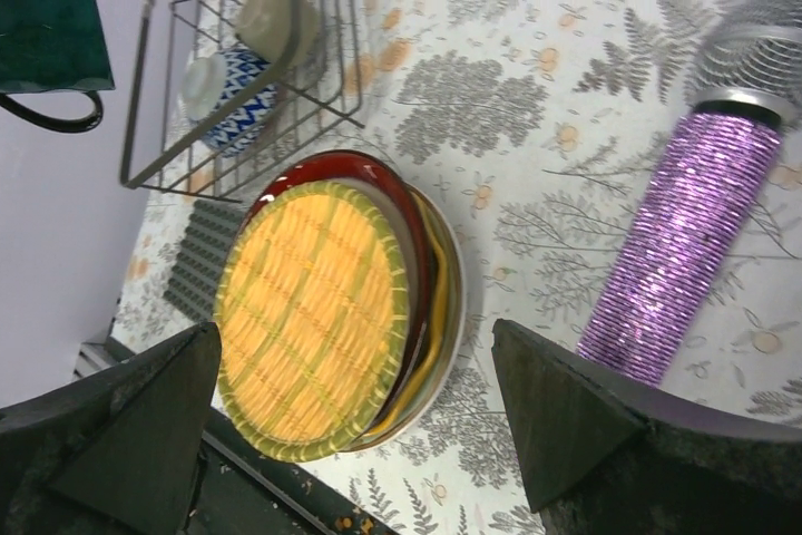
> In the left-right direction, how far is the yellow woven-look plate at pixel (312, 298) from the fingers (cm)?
2.9 centimetres left, approximately.
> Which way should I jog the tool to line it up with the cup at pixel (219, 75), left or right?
Left, judging by the image.
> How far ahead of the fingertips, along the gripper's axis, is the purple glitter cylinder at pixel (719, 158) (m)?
Still 0.084 metres.
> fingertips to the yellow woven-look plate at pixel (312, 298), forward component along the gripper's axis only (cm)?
That'd be 11.2 centimetres.
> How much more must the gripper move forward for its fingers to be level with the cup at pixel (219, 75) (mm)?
353 millimetres in the pointing direction.
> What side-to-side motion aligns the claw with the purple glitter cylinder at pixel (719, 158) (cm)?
It's 15.3 centimetres right.
